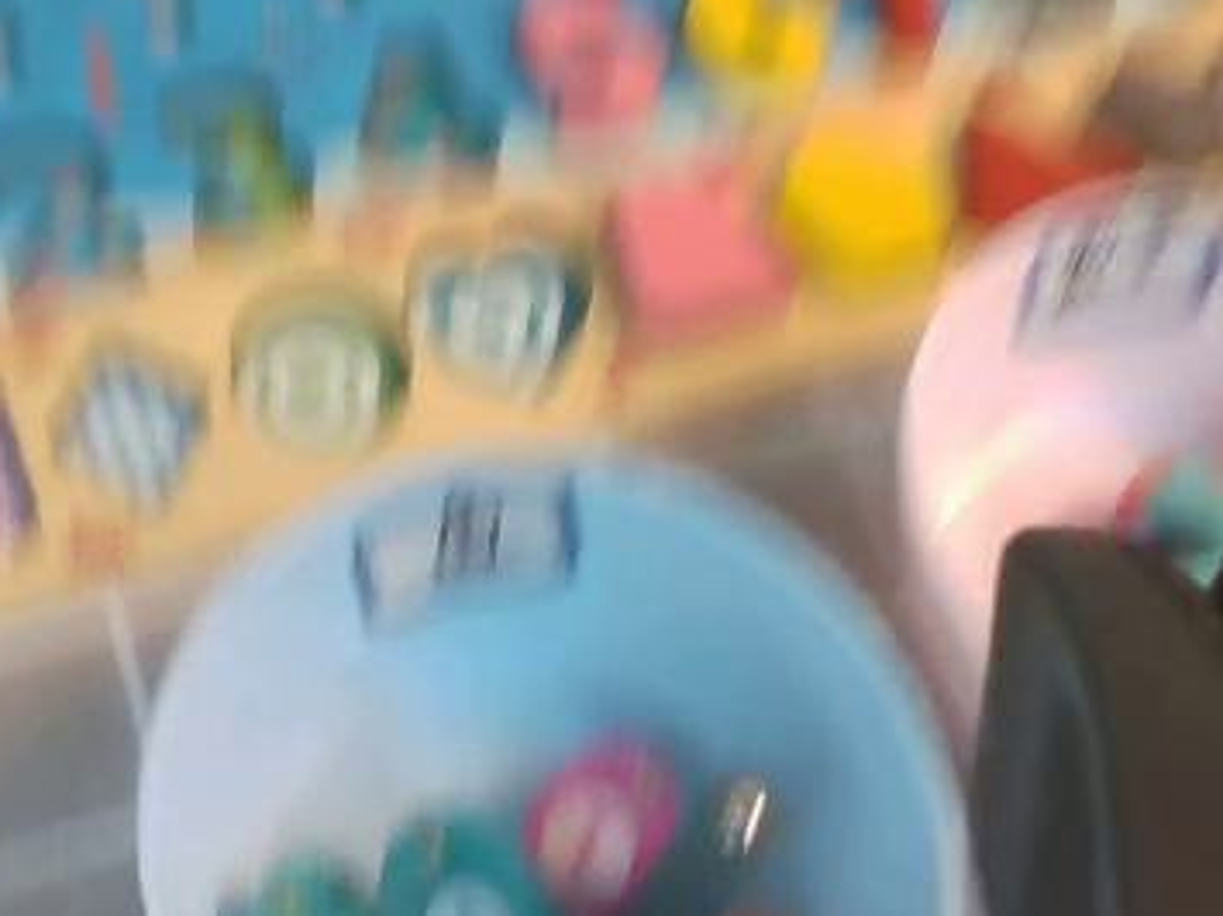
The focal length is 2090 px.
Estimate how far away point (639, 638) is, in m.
0.37
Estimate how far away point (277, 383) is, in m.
0.43
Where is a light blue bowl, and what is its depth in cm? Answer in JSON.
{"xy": [349, 687], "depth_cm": 36.6}
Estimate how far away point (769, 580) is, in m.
0.35
